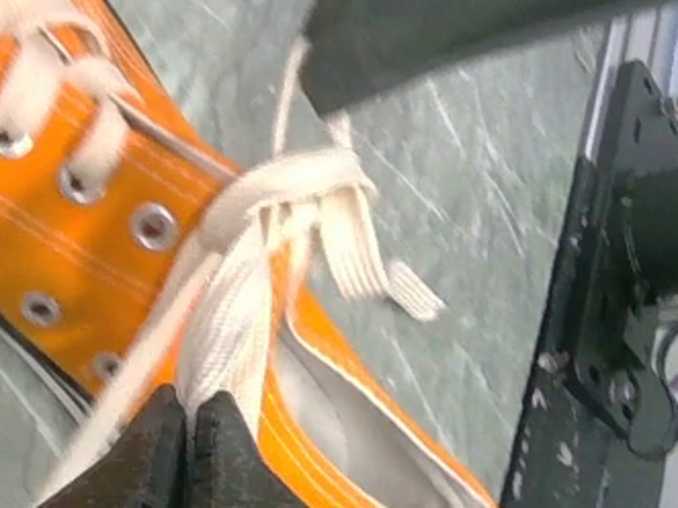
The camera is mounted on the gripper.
[request] Which object, the point at [158, 11] or the point at [136, 123], has more distance to the camera?
[reply] the point at [158, 11]
[request] Depth-wise, the point at [181, 60] or the point at [115, 58]: which comes first?
[reply] the point at [115, 58]
[request] How far from the camera would you say the point at [578, 123] is?
[reply] about 46 cm
[request] Estimate the distance from the camera to the point at [314, 326].
[reply] about 21 cm
[request] From this vantage point, how far off is the point at [166, 414]?
[reply] about 12 cm
